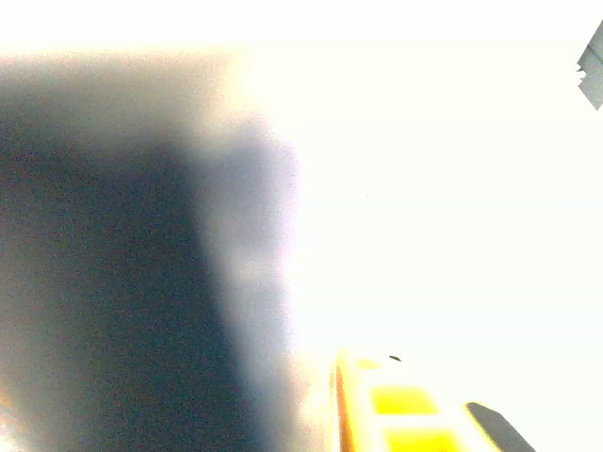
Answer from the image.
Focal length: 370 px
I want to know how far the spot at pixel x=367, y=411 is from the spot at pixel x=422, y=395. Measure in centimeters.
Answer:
1.4 centimetres
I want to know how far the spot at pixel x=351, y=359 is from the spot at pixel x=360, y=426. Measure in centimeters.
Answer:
2.4 centimetres
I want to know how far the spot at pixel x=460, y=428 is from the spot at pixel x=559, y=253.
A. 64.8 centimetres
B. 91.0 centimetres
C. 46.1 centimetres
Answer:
A
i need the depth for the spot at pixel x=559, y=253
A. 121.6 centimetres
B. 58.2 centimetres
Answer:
B
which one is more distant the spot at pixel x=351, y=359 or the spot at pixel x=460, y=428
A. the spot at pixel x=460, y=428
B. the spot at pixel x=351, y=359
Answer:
B
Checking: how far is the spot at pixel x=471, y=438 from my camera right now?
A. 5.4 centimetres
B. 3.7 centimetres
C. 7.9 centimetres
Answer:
A
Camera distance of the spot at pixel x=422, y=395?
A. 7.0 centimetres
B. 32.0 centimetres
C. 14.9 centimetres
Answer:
A
